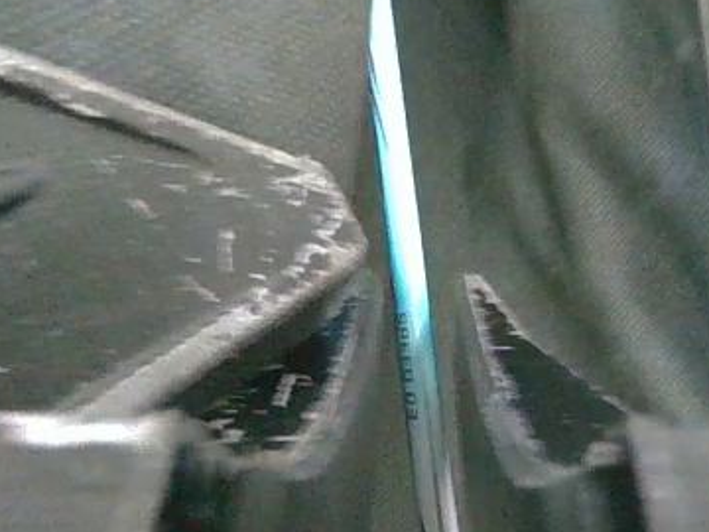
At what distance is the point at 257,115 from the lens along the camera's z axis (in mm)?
86

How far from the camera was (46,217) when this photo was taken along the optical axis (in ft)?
0.216

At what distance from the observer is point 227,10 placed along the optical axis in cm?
8.5

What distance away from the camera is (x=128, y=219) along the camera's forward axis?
7.0 centimetres

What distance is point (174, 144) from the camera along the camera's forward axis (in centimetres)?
7.5

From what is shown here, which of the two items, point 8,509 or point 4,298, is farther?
point 4,298

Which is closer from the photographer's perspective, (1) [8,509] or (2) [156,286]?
(1) [8,509]

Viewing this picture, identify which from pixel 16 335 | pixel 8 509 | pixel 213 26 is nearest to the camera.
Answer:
pixel 8 509

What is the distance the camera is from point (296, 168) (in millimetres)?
82

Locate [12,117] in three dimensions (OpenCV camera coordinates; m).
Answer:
(-0.029, -0.013, 0.067)

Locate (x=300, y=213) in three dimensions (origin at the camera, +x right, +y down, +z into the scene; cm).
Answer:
(-0.6, -0.6, 8.1)

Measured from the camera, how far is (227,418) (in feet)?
0.279

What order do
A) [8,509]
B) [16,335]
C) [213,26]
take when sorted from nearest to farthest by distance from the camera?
[8,509], [16,335], [213,26]

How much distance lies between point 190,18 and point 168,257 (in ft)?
0.091

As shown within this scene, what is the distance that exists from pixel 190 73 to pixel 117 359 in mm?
32

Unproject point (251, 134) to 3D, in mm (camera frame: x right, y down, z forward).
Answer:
(-11, -14, 85)

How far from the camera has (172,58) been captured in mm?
81

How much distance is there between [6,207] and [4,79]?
1.1cm

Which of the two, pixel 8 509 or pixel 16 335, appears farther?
pixel 16 335

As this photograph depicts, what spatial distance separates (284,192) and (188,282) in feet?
0.049

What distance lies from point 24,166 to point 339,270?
1.25 inches

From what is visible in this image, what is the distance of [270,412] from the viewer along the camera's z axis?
0.087 m
